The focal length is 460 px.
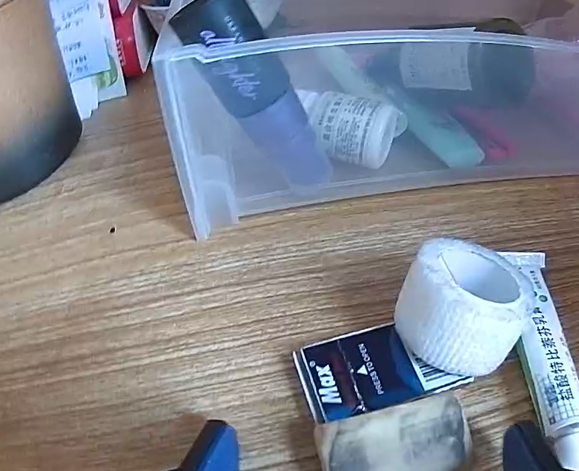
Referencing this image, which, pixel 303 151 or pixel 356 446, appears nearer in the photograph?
pixel 356 446

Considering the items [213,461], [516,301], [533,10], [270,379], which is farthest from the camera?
[533,10]

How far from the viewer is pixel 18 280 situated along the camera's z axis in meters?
0.18

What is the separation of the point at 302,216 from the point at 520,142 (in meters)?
0.10

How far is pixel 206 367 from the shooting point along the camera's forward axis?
13.9cm

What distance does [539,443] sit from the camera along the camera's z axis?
0.08m

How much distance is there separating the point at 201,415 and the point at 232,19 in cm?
12.3

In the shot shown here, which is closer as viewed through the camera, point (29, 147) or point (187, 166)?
point (187, 166)

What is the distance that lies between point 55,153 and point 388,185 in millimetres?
177

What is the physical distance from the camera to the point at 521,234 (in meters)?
0.17

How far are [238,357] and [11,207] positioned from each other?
0.17 m

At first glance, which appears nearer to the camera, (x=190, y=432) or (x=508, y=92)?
(x=190, y=432)

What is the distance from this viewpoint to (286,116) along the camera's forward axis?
15.4 centimetres

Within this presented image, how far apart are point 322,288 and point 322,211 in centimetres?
4.1

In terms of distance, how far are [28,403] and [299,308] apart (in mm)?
104

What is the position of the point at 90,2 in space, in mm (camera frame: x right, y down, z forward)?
(-129, -148, 240)

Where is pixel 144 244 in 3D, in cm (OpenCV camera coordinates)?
(-6.0, 0.2, 18.2)

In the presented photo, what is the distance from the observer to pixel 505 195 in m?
0.19

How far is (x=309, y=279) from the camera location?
16.2 cm

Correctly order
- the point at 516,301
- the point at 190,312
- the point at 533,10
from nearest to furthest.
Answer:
1. the point at 516,301
2. the point at 190,312
3. the point at 533,10

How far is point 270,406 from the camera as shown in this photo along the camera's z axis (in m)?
0.13

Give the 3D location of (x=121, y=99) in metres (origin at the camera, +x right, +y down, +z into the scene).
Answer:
(-0.116, -0.095, 0.288)

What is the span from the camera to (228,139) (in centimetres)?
15.6
